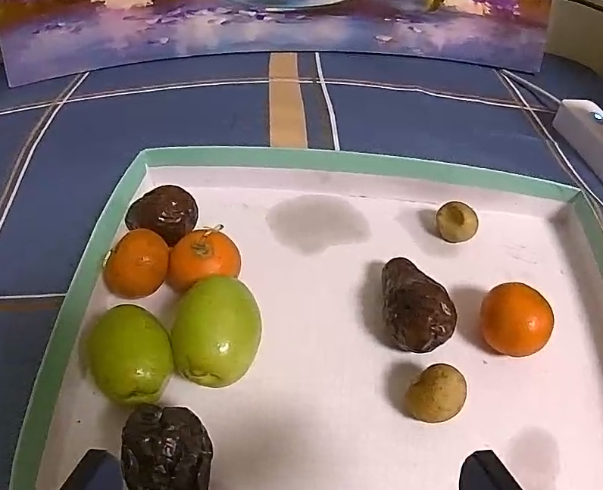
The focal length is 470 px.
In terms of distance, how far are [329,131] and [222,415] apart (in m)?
0.22

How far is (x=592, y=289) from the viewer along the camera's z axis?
245mm

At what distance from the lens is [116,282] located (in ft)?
0.72

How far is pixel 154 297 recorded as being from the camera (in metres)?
0.23

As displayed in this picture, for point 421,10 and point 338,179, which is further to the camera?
point 421,10

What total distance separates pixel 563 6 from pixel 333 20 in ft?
1.06

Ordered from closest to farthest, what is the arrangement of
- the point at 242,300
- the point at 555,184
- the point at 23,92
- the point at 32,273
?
the point at 242,300
the point at 32,273
the point at 555,184
the point at 23,92

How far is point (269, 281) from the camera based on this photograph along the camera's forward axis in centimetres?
24.4

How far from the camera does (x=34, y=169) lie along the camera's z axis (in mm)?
314

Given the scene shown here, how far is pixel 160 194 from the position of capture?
0.819 feet

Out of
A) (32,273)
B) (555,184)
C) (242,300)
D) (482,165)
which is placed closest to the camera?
(242,300)

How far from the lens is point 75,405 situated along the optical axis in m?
0.19

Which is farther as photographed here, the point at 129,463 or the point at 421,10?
the point at 421,10

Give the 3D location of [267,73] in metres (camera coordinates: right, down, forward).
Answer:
(-0.029, -0.157, 0.402)

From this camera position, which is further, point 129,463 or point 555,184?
point 555,184

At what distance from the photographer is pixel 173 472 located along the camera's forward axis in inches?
5.94

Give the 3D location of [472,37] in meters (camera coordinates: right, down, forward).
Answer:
(0.178, -0.226, 0.435)

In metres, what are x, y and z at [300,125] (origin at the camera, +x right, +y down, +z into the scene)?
(0.000, -0.089, 0.336)

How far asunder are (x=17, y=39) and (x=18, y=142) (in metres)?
0.16

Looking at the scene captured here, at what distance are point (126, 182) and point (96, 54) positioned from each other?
0.26 metres

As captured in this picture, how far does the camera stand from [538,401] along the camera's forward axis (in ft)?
0.65

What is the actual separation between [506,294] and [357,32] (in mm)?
331

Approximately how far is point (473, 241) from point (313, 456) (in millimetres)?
164
